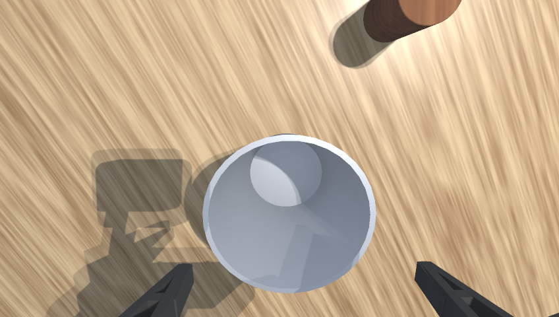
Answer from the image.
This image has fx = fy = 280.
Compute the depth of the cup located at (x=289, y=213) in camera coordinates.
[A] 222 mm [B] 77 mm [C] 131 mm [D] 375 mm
[A] 222 mm
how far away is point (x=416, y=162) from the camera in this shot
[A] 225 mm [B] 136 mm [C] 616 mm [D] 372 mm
[A] 225 mm
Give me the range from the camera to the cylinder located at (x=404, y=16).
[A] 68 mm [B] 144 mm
[B] 144 mm
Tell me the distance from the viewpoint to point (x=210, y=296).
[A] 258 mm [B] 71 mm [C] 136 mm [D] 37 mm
[A] 258 mm
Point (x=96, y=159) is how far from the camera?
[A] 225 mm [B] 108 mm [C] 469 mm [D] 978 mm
[A] 225 mm
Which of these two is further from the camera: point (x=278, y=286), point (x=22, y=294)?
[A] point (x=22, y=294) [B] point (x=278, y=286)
[A] point (x=22, y=294)
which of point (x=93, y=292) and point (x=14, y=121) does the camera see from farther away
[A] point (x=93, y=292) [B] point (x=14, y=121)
[A] point (x=93, y=292)
